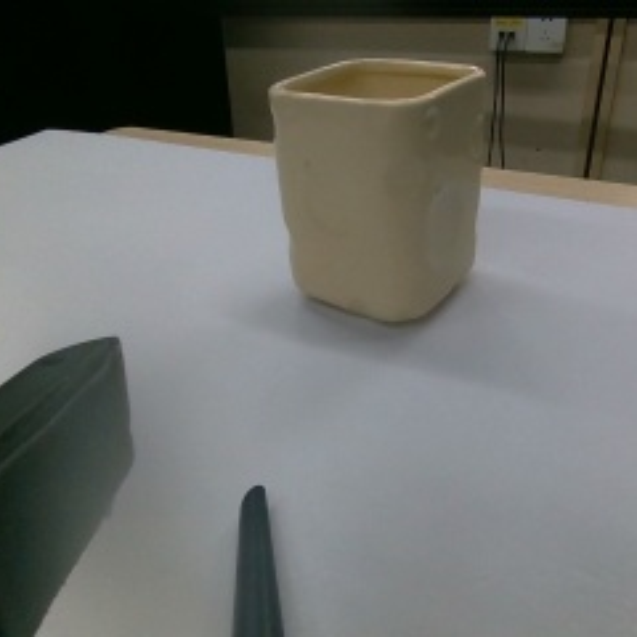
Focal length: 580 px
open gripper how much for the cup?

About 96 mm

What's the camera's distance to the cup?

About 226 mm

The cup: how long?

About 135 mm

